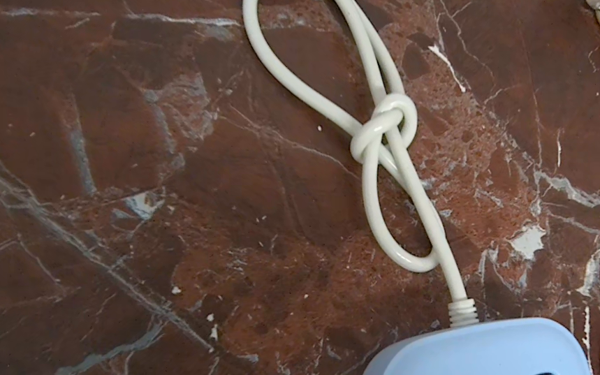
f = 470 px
(1) From this vantage point, how far off is point [580, 287] in centimetres? Just the number.
Solution: 21.5
(2) Point [281, 70] is how far from the camera in centimetres? Just the number.
Solution: 21.7
(3) From where this photo was taken, how far away is point [476, 287] in centimetres? Just the number.
Solution: 20.6
(4) Work out how far point [171, 247] is from point [98, 162]. Measure in centimetres. Just the number.
Solution: 3.9
(5) Tell me the distance from the viewpoint to point [98, 162]. Measure in centimetres. Just the number.
Solution: 19.6
(6) In this picture, how far from the camera is point [568, 298] in centimetres? Just the number.
Solution: 21.2
